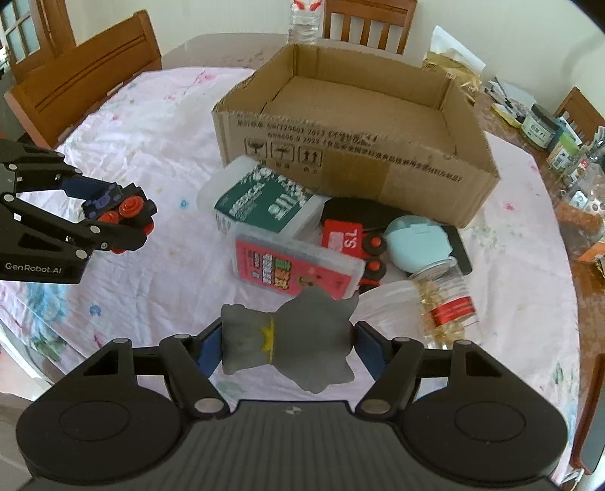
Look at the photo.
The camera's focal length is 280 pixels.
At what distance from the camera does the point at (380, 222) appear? 23.5 cm
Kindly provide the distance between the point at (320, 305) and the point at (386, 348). 4.2 cm
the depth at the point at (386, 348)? 9.5 cm
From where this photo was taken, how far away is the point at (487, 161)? 20.0 cm
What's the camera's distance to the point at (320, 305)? 13.0 cm
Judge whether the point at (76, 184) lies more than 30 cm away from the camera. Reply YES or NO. NO
